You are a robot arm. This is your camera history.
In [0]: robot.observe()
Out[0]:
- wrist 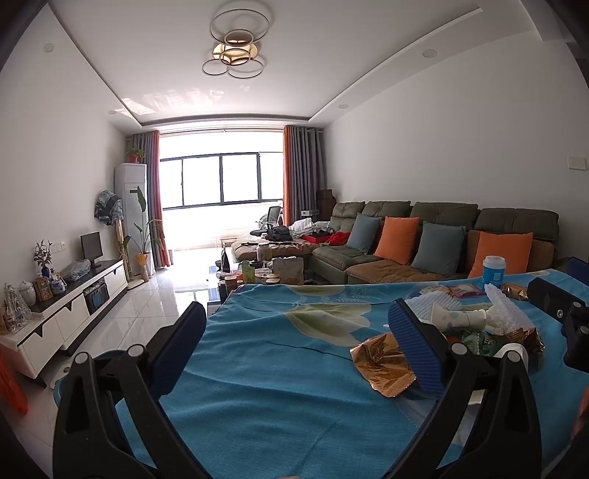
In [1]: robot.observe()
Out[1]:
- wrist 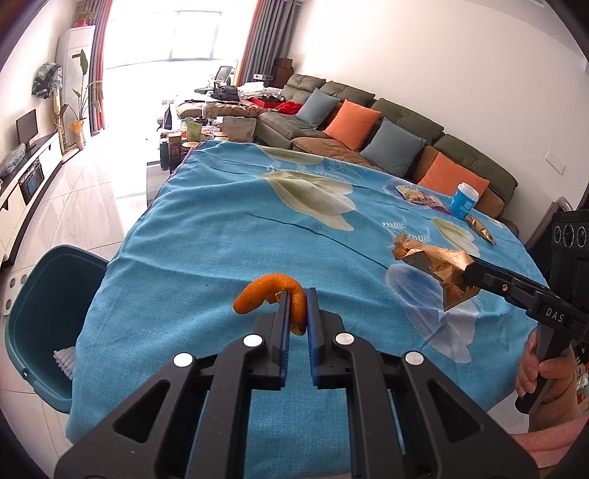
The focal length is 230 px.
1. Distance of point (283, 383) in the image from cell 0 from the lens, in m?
0.21 meters
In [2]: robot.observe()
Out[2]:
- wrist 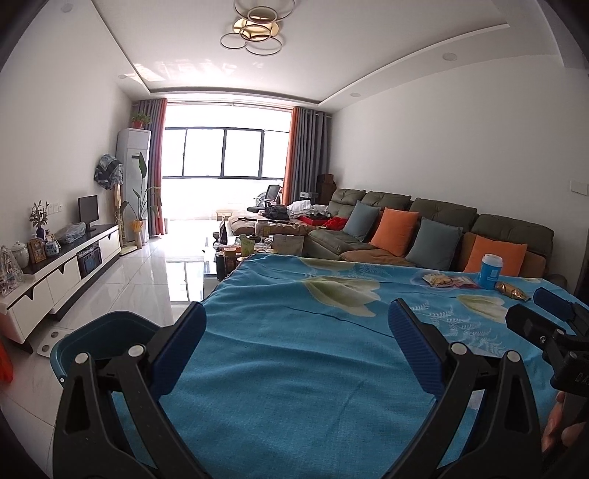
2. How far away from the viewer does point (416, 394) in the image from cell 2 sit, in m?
0.15 meters
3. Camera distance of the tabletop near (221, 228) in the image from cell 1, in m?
0.22 meters
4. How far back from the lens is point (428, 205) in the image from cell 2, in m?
1.75 meters
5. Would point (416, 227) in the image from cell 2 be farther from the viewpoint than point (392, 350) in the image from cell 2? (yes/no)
Yes
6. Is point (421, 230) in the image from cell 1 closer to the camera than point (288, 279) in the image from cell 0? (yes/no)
Yes
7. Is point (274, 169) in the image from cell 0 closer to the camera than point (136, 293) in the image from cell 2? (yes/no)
No
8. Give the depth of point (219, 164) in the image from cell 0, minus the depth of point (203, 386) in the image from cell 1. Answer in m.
4.59 meters
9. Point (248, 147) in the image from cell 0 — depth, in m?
4.62 meters
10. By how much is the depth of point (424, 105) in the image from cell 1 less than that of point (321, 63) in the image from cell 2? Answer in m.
0.59 meters
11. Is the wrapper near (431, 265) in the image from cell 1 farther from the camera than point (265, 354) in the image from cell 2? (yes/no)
No
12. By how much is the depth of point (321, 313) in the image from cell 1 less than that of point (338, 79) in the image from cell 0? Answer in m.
2.03 meters
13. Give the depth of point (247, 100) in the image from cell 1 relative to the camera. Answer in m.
2.38 meters
